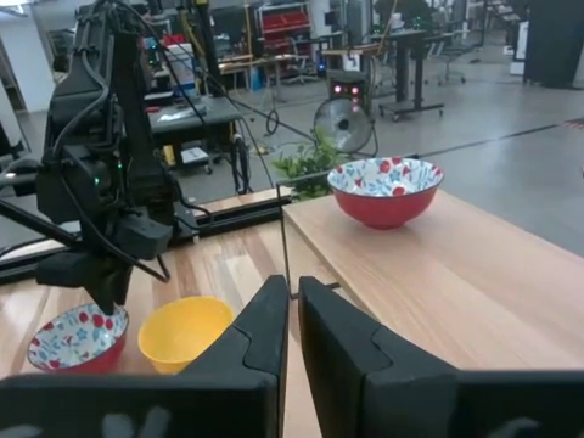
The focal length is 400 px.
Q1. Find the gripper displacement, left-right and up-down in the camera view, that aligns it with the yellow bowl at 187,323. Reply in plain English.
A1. For the TCP to aim directly at the yellow bowl at 187,323, the required in-plane correction is 3.8 inches left and 9.8 inches down.

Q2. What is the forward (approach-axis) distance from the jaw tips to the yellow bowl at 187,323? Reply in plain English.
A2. Measured along the approach axis, the fingertips are short of the yellow bowl at 187,323 by 13.4 inches.

